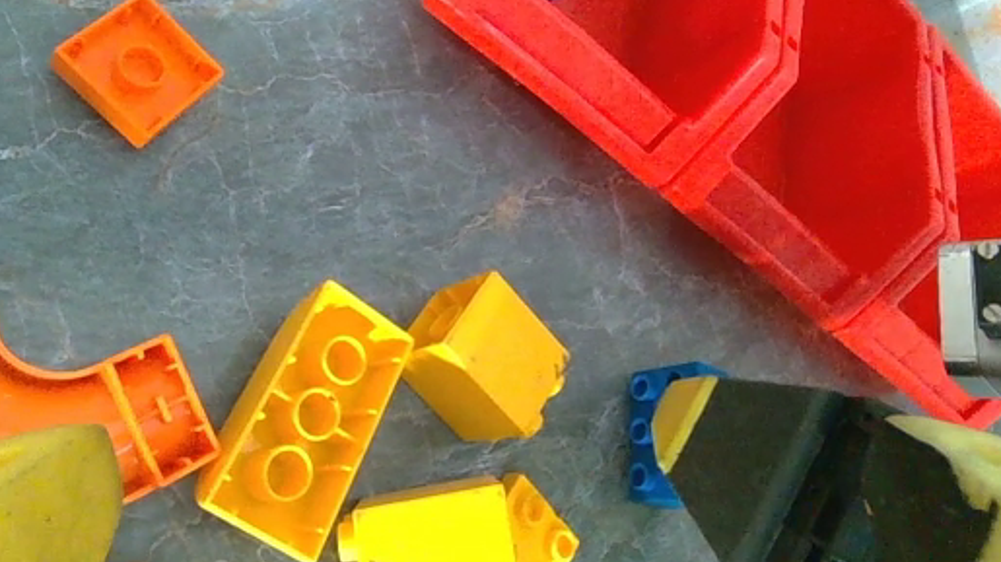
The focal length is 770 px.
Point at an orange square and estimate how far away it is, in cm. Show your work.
Location: (133, 63)
Edges: (93, 23), (180, 112)
Span in the image = sqrt((180 - 93)**2 + (112 - 23)**2) = 124 px
Physical span ~ 3.2 cm
Distance from the camera = focal length * physical span / span in the image = 770 * 3.2 / 124 = 19.9 cm
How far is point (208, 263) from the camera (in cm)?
21.3
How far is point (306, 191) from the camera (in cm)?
23.9
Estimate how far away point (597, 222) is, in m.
0.316
